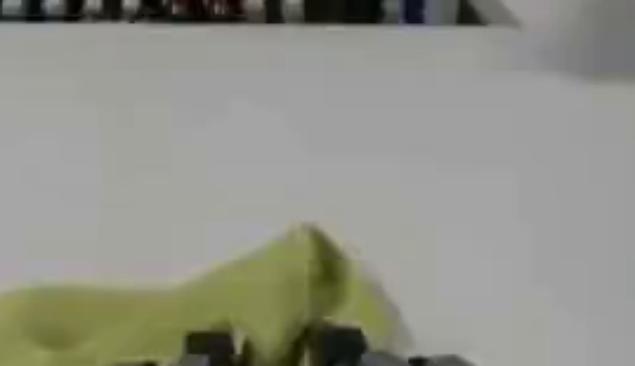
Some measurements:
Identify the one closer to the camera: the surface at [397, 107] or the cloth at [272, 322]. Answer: Weighing the surface at [397, 107] against the cloth at [272, 322] for camera distance, the nearer is the cloth at [272, 322].
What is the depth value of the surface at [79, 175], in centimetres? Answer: The camera depth at the surface at [79, 175] is 43.9 centimetres.
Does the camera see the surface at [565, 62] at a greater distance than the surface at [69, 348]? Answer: yes
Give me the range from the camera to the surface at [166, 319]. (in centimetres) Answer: Along the camera's viewing axis, the surface at [166, 319] is 31.6 centimetres out.
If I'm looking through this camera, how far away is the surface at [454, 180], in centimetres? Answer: The surface at [454, 180] has a depth from the camera of 45.2 centimetres.
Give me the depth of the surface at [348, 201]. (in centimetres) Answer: The z-distance from the camera to the surface at [348, 201] is 42.9 centimetres.
